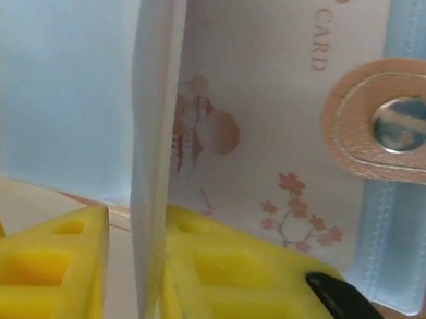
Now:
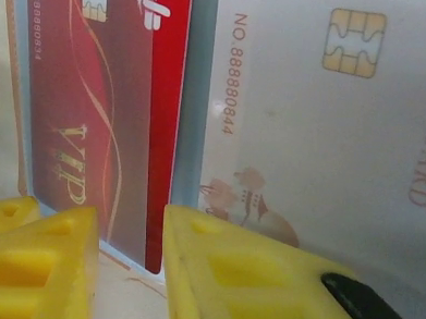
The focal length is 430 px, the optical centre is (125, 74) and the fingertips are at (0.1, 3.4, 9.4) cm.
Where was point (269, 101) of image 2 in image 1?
[205, 14]
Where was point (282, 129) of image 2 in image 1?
[217, 35]
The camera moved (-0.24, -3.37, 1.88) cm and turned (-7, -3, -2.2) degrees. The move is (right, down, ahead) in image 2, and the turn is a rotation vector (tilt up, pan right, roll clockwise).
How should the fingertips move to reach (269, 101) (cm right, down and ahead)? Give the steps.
In image 1: (205, 14)
Lens distortion: small
Corrected for the turn = (205, 14) rotated by (7, 3, 2.2) degrees = (234, -38)
Shift in y = -38 - 101 = -139 px
Pixels from centre = -38 - 74 = -112 px
Depth = (focal length × move down - pixels from centre × move ahead) / shift = (430 × (-3.37) - (-112) × 1.88) / (-139) = (-1449.1 - (-210.56)) / (-139) = -1238.54 / (-139) = 8.9 cm
Right of the camera = (x - centre x) × depth / focal length = (269 - 125) × 8.9 / 430 = 3.0 cm
Down from the camera = (y - centre y) × depth / focal length = (101 - 74) × 8.9 / 430 = 0.6 cm
Offset = (right, down, depth) - fingertips = (3.0, 0.6, 8.9) - (0.1, 3.4, 9.4) = (2.9, -2.8, -0.5) cm
Is that point where the fingertips would close? no
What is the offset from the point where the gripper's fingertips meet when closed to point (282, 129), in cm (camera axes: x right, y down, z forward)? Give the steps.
In image 1: (217, 35)
Lens distortion: small
Corrected for the turn = (217, 35) rotated by (7, 3, 2.2) degrees = (245, -16)
Shift in y = -16 - 129 = -145 px
Pixels from centre = -16 - 74 = -90 px
Depth = (focal length × move down - pixels from centre × move ahead) / shift = (430 × (-3.37) - (-90) × 1.88) / (-145) = (-1449.1 - (-169.2)) / (-145) = -1279.9 / (-145) = 8.8 cm
Right of the camera = (x - centre x) × depth / focal length = (282 - 125) × 8.8 / 430 = 3.2 cm
Down from the camera = (y - centre y) × depth / focal length = (129 - 74) × 8.8 / 430 = 1.1 cm
Offset = (right, down, depth) - fingertips = (3.2, 1.1, 8.8) - (0.1, 3.4, 9.4) = (3.1, -2.3, -0.6) cm
Is that point where the fingertips would close? no
